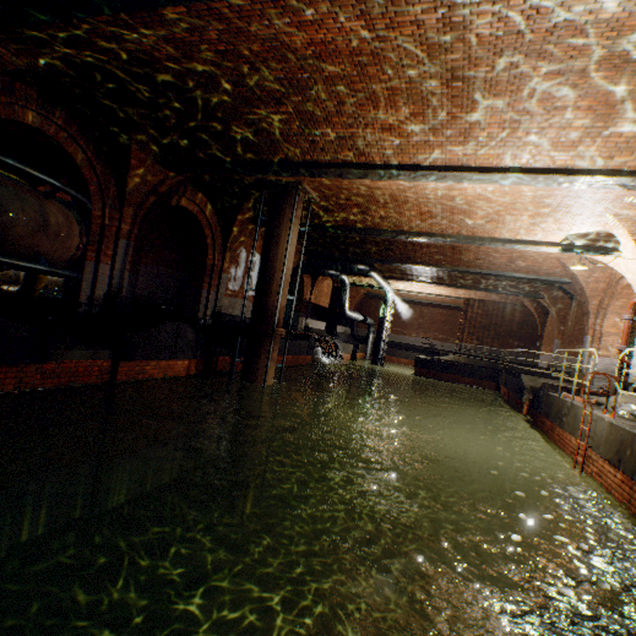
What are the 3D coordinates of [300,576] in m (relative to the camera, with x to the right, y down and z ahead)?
(-0.41, 6.27, 9.25)

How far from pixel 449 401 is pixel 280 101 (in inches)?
830

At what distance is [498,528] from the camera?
12.3 meters

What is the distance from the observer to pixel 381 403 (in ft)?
112

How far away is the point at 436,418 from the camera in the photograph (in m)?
24.3

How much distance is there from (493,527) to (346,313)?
14340mm

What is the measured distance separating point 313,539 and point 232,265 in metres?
10.7

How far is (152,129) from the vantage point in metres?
9.33

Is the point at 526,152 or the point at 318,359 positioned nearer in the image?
the point at 526,152

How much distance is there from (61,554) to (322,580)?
5745mm

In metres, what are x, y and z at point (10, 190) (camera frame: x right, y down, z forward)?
(-3.52, -1.45, 4.57)

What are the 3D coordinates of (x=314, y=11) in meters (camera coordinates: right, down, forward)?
(-0.04, -3.75, 4.97)

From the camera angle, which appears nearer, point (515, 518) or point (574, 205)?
point (574, 205)

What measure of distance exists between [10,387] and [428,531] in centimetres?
1208

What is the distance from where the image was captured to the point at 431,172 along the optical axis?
8.15 meters

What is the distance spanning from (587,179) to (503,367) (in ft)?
64.6

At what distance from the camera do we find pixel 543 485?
10.3 metres

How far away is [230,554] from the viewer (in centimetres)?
957

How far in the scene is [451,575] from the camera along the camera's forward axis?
9993 millimetres

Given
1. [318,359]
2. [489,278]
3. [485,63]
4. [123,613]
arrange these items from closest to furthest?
[485,63] → [123,613] → [489,278] → [318,359]

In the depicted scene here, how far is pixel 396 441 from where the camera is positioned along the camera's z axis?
22.8 m

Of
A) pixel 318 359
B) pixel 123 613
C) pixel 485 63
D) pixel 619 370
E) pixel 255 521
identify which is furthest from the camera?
pixel 318 359
